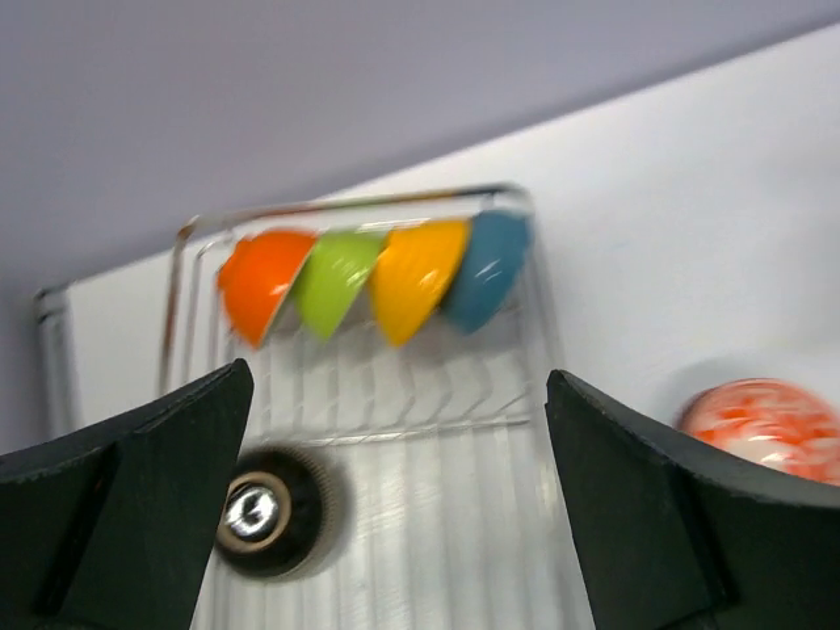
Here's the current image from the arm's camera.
Q: please estimate depth for the dish rack at x=429, y=427
Give it in cm.
A: ~48.0 cm.
Q: Left of the end effector or right of it, where's the dish rack at x=429, y=427?
A: Right.
